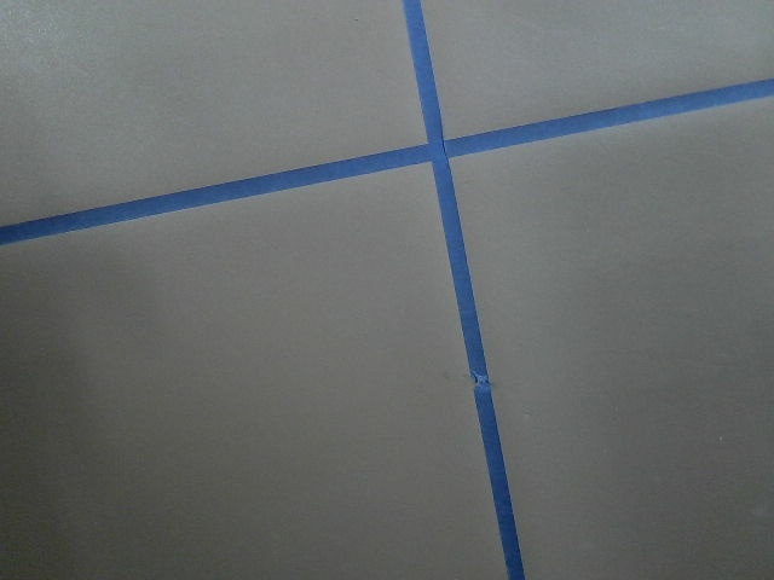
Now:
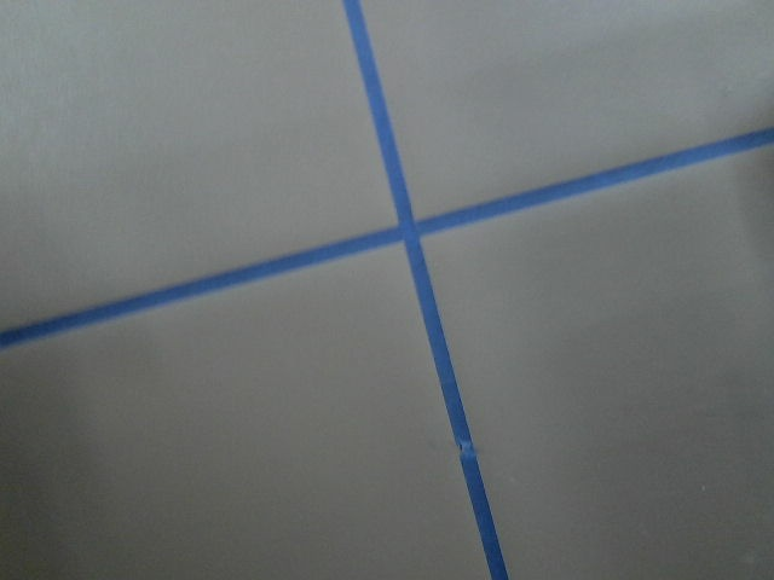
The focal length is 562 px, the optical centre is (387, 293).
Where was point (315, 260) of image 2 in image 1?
[336, 174]
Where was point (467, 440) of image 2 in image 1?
[483, 373]
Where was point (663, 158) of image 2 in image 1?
[712, 92]
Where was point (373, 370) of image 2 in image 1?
[389, 295]
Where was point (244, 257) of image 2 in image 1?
[261, 166]
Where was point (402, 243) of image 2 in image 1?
[429, 163]
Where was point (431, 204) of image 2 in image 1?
[463, 124]
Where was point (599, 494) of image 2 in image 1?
[613, 438]
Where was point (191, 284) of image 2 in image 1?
[202, 191]
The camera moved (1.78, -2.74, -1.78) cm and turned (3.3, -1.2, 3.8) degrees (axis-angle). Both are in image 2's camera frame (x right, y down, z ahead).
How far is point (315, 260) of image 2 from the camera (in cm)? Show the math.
In image 1: (336, 174)
Lens distortion: small
Without the rotation = (336, 174) rotated by (-3.3, 1.2, -3.8) degrees = (342, 211)
Disparity in y = 211 - 260 = -49 px
Pixels from centre = 211 - 293 = -82 px
Depth = (focal length × move down - pixels from centre × move ahead) / disparity = (562 × (-2.74) - (-82) × (-1.78)) / (-49) = (-1539.88 - 145.96) / (-49) = -1685.84 / (-49) = 34.4 cm
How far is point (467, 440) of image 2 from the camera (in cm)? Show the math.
In image 1: (483, 373)
Lens distortion: small
Without the rotation = (483, 373) rotated by (-3.3, 1.2, -3.8) degrees = (502, 400)
Disparity in y = 400 - 440 = -40 px
Pixels from centre = 400 - 293 = 107 px
Depth = (focal length × move down - pixels from centre × move ahead) / disparity = (562 × (-2.74) - 107 × (-1.78)) / (-40) = (-1539.88 - (-190.46)) / (-40) = -1349.42 / (-40) = 33.7 cm
